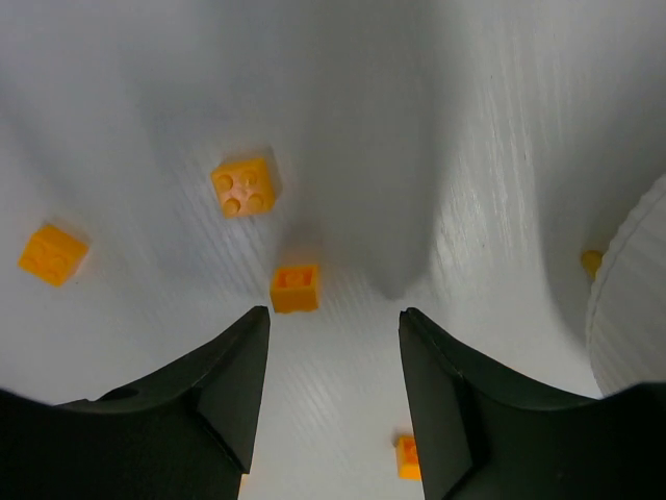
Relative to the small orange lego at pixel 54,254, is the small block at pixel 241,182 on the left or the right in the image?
right

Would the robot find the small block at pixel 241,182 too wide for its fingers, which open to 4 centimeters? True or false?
False

